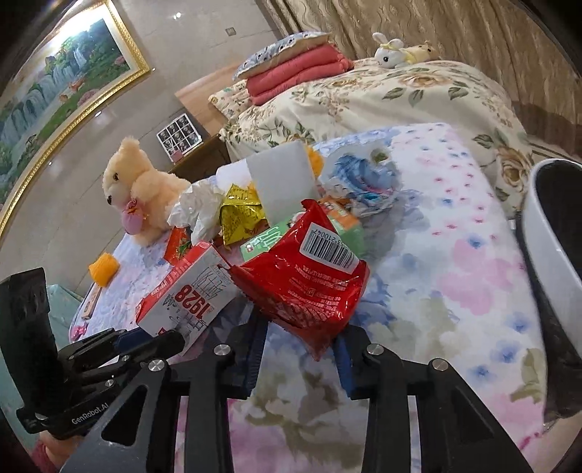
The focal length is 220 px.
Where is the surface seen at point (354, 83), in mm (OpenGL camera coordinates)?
(211, 604, -629)

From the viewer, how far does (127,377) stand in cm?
9.2

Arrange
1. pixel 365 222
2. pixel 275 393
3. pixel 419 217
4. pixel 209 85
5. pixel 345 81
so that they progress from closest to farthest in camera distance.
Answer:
pixel 275 393 → pixel 419 217 → pixel 365 222 → pixel 345 81 → pixel 209 85

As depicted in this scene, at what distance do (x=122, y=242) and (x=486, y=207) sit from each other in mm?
783

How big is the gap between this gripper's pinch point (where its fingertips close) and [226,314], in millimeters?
80

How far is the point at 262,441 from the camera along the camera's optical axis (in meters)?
0.091

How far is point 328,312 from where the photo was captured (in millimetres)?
94

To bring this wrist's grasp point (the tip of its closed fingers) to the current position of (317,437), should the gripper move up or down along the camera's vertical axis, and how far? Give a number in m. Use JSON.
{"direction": "down", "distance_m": 0.058}

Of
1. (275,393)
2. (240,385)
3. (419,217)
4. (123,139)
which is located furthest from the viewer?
(123,139)

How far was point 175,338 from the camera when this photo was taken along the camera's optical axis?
135mm

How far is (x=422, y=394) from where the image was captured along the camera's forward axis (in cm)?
6.1

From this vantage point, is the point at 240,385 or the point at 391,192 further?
the point at 391,192

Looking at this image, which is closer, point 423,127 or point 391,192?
point 391,192

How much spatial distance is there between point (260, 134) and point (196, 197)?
957mm

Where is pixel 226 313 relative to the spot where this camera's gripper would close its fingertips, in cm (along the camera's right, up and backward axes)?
(-6.0, -1.7, -5.1)

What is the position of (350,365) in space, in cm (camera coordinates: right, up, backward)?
(2.0, -4.3, -7.4)

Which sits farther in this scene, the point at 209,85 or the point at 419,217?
the point at 209,85

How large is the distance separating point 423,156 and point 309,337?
0.234m

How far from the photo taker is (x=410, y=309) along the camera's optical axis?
4.74 inches

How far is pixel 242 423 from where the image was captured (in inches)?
3.90

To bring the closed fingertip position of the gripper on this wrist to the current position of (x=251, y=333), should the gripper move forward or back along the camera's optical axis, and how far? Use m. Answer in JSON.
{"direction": "back", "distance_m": 0.039}

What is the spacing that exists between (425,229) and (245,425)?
0.594 ft

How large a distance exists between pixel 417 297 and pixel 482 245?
0.211 ft

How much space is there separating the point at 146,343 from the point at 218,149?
4.272 ft

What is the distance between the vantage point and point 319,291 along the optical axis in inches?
3.89

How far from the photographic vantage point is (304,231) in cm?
10.4

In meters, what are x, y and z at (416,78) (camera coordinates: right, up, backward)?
(0.357, 0.507, -0.445)
